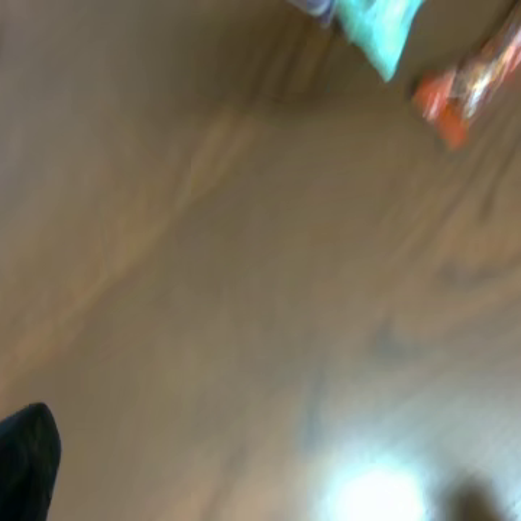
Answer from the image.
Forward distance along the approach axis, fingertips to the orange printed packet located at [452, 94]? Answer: 310 millimeters
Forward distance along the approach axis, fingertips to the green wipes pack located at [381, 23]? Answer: 335 millimeters
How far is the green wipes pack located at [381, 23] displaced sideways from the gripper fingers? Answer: 77 millimeters to the right
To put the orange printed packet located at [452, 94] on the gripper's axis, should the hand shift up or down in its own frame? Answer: up
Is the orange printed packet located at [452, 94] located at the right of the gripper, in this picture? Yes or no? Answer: yes
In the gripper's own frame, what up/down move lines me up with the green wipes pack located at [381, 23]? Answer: 86 millimeters up
